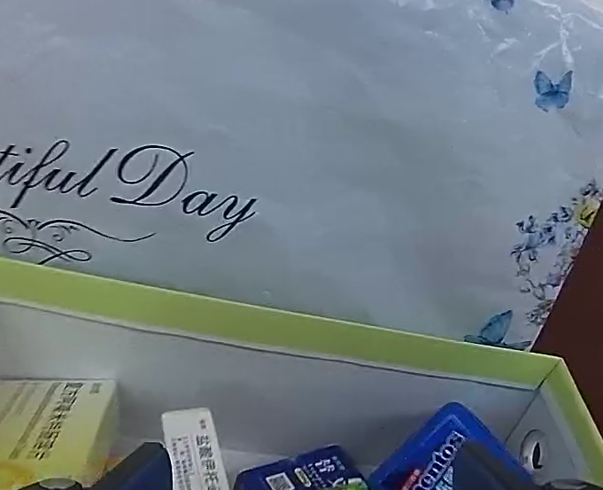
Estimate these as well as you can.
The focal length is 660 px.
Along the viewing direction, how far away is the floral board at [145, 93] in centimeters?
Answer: 22.9 centimeters.
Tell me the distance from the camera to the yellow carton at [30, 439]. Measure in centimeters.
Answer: 22.4 centimeters.
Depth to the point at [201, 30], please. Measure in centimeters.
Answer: 22.2 centimeters.
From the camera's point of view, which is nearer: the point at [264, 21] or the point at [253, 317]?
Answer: The point at [264, 21].
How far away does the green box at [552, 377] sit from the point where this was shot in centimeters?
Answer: 29.4 centimeters.
